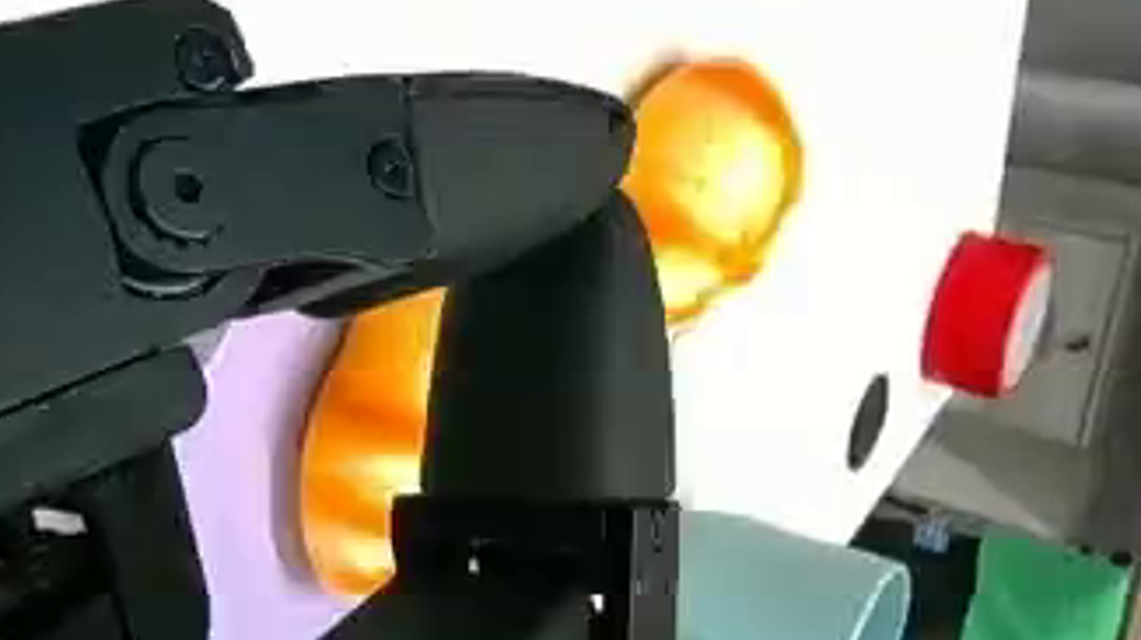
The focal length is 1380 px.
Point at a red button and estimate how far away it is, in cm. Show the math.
Location: (985, 313)
Edge pixels: (969, 392), (1004, 235)
Span in pixels = sqrt((1004 - 969)^2 + (392 - 235)^2) = 161 px
Real span ≈ 9.4 cm
Depth = focal length * real span / span in pixels = 1380 * 9.4 / 161 = 80.6 cm
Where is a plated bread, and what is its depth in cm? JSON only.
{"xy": [365, 452], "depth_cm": 33.0}
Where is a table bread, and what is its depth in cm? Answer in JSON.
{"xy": [712, 173], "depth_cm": 43.0}
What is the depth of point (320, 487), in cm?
33.6
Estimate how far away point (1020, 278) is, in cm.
79.5
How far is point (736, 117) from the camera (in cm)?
43.3
